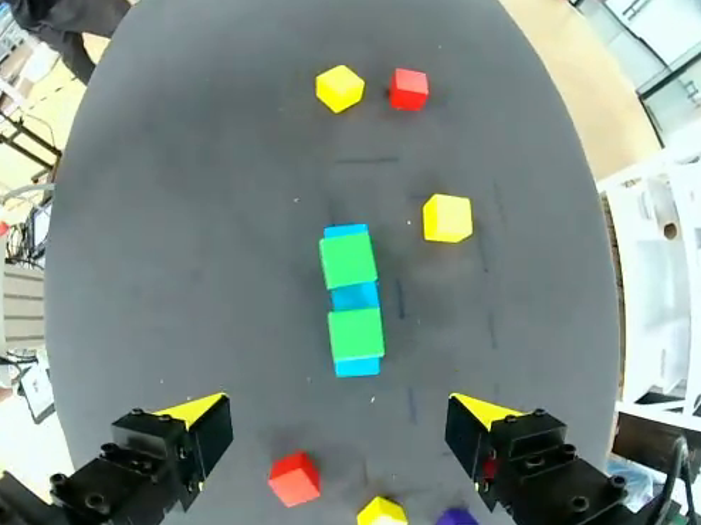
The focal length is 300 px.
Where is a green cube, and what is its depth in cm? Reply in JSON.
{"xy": [348, 261], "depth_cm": 17.7}
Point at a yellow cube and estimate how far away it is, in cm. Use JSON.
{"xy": [338, 87], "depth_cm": 21.7}
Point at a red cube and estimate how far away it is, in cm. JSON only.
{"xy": [407, 84], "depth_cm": 22.4}
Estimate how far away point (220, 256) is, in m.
0.227
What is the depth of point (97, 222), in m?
0.216
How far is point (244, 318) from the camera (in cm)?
22.6
